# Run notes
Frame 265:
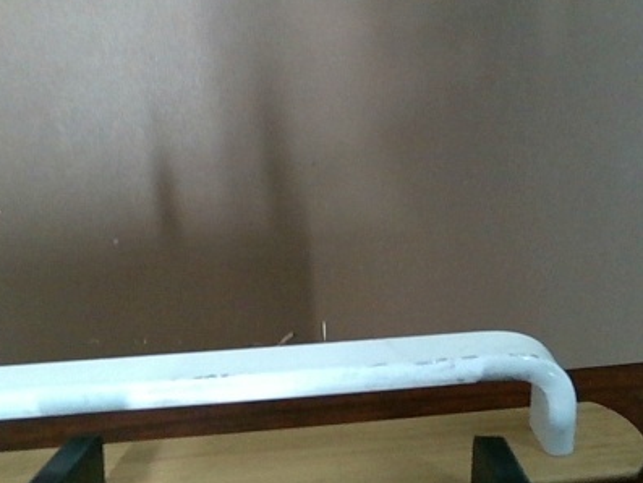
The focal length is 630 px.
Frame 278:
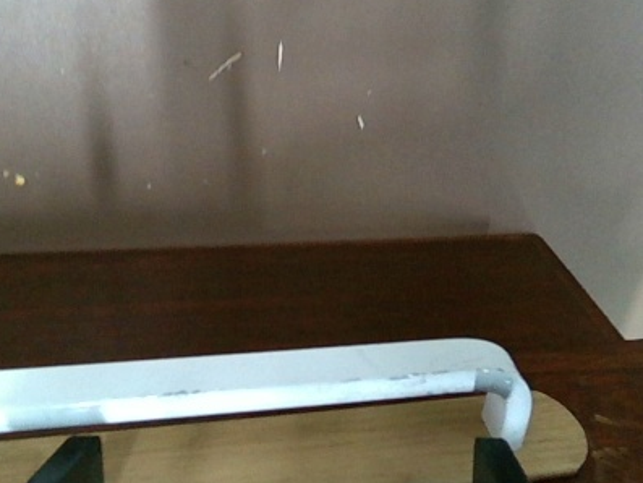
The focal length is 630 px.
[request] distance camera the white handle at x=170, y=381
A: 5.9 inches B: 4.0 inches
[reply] A
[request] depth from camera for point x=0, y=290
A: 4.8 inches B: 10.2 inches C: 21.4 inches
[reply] B
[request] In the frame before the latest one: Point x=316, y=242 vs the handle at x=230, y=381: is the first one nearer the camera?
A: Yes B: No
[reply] B
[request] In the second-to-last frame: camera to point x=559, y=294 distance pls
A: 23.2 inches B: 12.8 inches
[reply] B
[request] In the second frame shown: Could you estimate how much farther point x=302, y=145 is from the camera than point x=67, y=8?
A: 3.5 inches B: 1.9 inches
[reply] B
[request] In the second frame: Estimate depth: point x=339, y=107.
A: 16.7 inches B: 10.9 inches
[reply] B
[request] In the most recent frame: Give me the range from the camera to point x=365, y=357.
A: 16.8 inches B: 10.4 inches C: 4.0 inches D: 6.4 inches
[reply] D
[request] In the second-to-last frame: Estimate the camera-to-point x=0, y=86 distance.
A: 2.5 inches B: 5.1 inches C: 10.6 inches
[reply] C
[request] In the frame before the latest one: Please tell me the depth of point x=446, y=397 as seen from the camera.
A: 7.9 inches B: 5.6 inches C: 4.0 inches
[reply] A
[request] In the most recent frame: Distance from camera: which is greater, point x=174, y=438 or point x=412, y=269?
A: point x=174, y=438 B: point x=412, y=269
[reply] B
